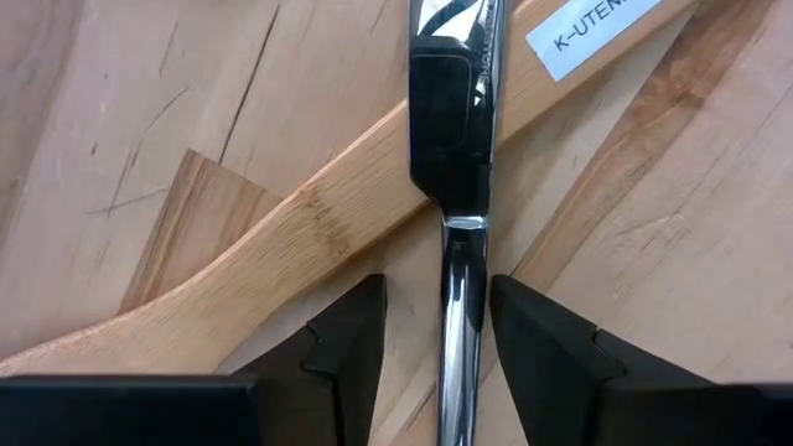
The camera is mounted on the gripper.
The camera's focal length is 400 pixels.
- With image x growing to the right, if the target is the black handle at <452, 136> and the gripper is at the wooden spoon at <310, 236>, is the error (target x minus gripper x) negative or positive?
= positive
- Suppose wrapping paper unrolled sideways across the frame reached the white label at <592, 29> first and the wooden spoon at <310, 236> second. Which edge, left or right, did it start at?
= right
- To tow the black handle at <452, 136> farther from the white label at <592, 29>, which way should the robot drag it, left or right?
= left
